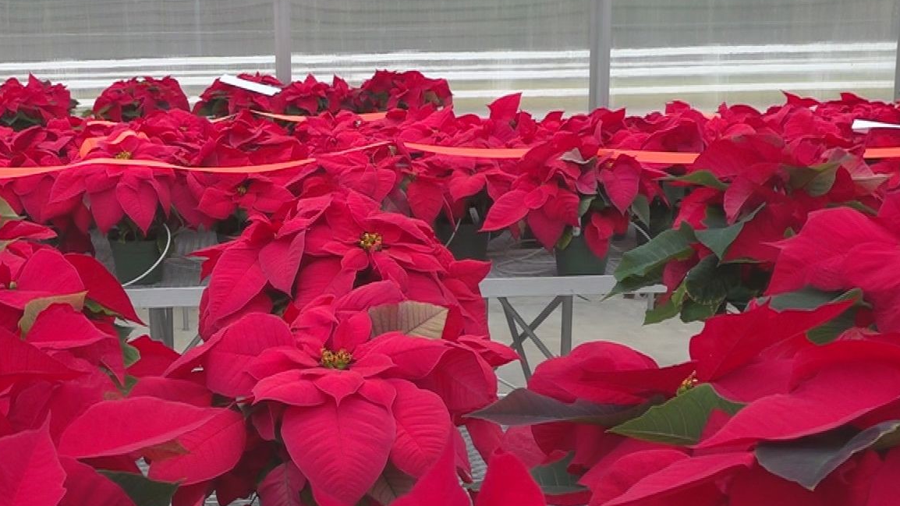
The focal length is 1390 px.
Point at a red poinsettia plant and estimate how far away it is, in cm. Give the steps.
Location: (347, 392)
Edges: (167, 374), (512, 359)
Apparent size = √((512 − 167)² + (374 − 359)²) = 345 px
True size ≈ 38.3 cm
Depth = focal length × true size / apparent size = 1390 × 38.3 / 345 = 154.3 cm
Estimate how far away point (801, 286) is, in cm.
168.3
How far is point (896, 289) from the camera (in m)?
1.57
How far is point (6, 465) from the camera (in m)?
1.20
